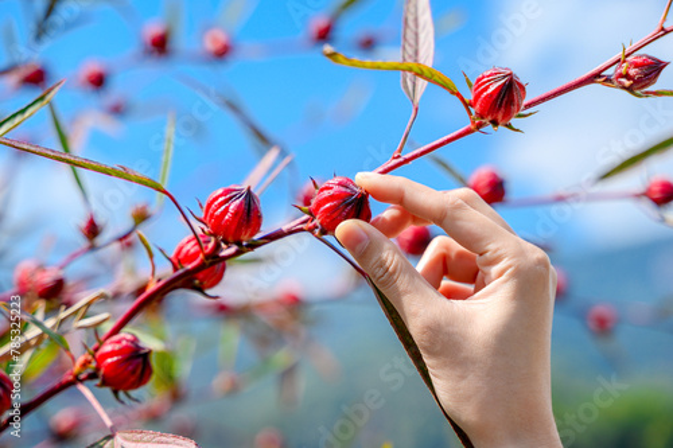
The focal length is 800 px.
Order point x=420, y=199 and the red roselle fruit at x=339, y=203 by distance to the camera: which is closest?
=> The red roselle fruit at x=339, y=203
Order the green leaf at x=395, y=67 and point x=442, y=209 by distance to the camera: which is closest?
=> The green leaf at x=395, y=67
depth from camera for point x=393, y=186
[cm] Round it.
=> ~42 cm
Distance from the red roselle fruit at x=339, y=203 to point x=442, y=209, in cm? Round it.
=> ~8 cm
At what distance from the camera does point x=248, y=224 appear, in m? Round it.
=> ~0.36 m
